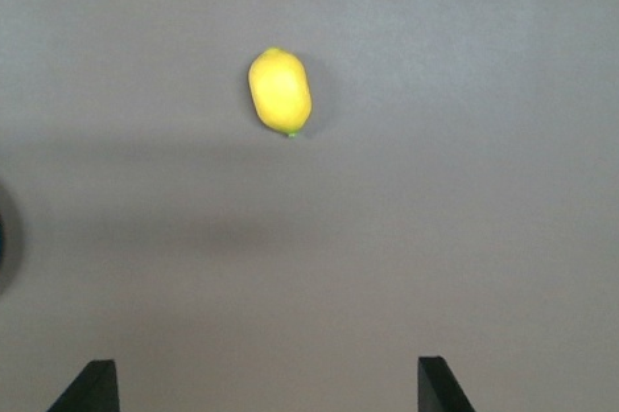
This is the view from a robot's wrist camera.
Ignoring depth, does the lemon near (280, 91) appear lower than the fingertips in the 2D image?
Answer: no
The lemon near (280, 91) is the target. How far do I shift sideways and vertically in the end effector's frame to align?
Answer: left: 0.3 in and up: 4.2 in
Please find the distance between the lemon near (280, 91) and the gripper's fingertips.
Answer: 14.8 in
